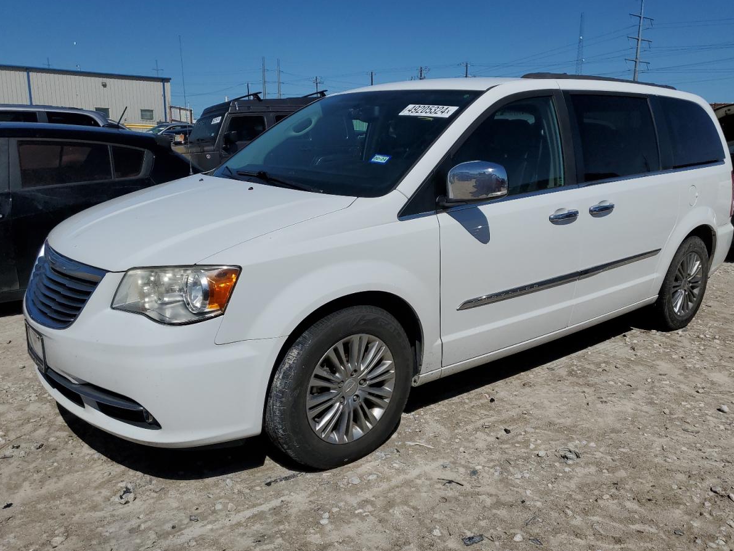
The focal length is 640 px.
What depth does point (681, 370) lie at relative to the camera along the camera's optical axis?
4487 millimetres

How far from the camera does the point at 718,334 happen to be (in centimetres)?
526

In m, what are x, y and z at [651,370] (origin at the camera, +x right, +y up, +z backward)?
(1.98, -0.66, -4.48)

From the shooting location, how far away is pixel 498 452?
3.31 metres

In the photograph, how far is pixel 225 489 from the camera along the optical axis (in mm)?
2951

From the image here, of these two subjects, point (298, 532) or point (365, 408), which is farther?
point (365, 408)

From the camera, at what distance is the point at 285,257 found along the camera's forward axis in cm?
271

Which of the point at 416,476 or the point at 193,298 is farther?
the point at 416,476

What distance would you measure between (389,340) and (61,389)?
154 cm

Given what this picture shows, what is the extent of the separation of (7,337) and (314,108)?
9.48ft

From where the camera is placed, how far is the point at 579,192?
3.88m

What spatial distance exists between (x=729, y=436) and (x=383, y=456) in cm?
195

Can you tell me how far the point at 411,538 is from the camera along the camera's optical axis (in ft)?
8.59

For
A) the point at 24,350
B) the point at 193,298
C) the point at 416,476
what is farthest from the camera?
the point at 24,350

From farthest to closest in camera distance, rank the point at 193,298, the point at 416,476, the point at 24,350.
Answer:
the point at 24,350 > the point at 416,476 > the point at 193,298

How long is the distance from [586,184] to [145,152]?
392cm

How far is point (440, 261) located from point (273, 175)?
1096mm

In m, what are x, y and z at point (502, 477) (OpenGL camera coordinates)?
(0.65, -0.97, -3.07)

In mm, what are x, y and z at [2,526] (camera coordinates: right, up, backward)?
(-1508, -1037, -2677)

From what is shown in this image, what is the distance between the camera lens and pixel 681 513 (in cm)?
282

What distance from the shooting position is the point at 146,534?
263cm

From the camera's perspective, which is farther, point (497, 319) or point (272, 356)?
point (497, 319)

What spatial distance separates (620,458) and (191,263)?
91.9 inches
